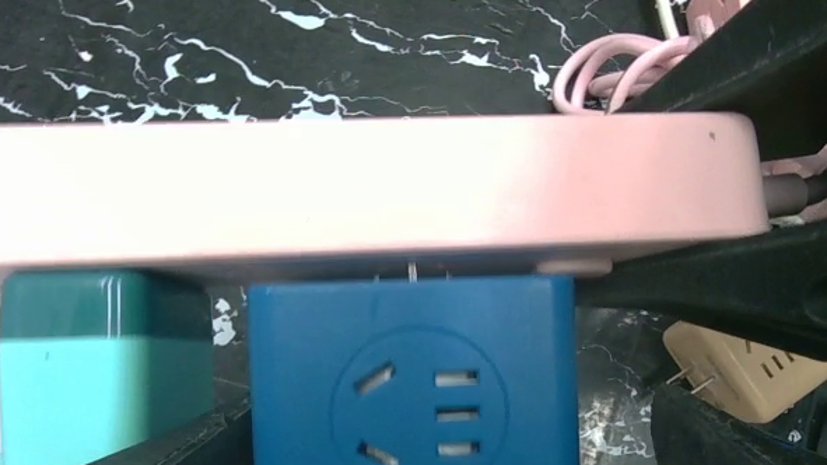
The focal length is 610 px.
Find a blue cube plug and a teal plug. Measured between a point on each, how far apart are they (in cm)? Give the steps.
Blue cube plug: pixel (414, 391), depth ≈ 10.5 cm
Teal plug: pixel (105, 346), depth ≈ 10.4 cm
Difference in the image plane ≈ 5.4 cm
Depth difference = 10.5 − 10.4 = 0.1 cm
Total distance = √(difference in the image plane² + depth difference²) = √(5.4² + 0.1²) = 5.4 cm
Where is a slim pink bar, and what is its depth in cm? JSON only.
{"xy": [270, 199], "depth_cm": 10.9}
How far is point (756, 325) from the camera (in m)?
0.115
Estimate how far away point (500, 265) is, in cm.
12.5
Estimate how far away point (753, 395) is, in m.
0.273
